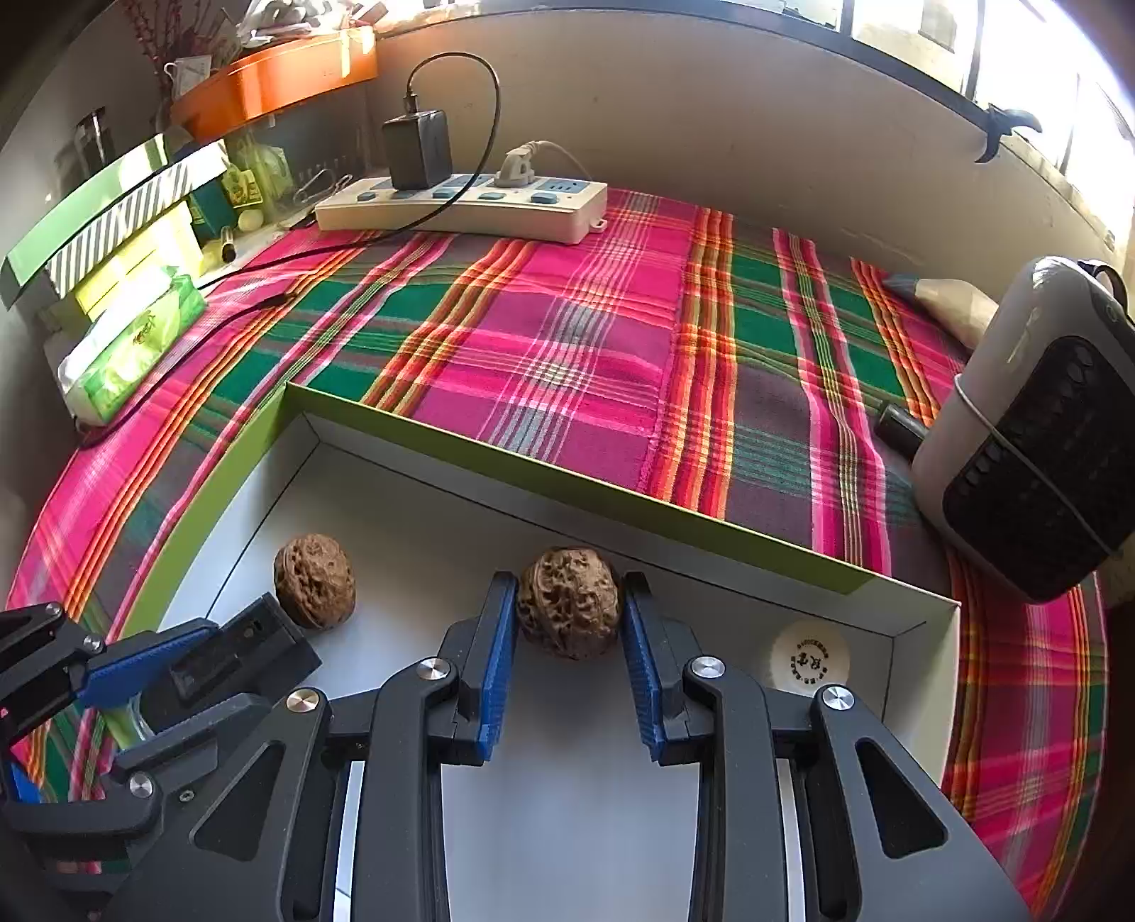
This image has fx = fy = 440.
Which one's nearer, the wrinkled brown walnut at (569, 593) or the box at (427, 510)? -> the wrinkled brown walnut
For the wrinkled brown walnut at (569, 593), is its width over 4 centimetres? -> no
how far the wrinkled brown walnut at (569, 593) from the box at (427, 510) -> about 6.8 centimetres
